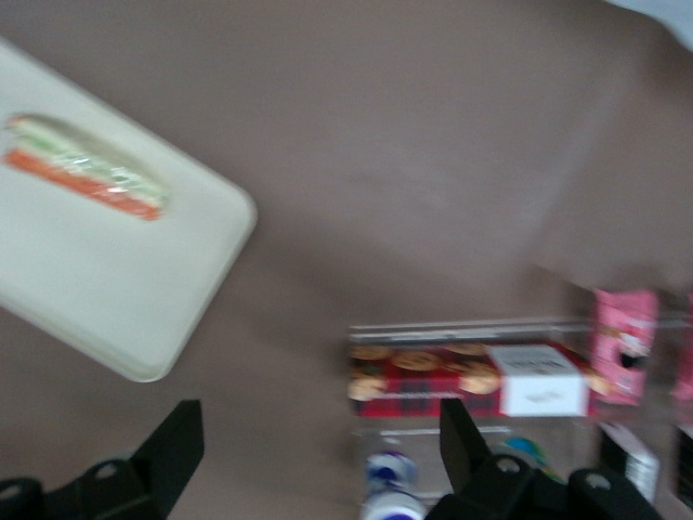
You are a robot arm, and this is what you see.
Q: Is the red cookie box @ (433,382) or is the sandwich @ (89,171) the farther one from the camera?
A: the sandwich
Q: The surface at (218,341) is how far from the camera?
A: 50.4 centimetres
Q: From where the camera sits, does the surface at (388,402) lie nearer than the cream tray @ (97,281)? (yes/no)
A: yes
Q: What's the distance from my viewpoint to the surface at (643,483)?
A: 36.3 centimetres
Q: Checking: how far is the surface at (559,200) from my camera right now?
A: 47.5 centimetres
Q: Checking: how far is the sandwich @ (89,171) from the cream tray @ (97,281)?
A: 12.8 centimetres
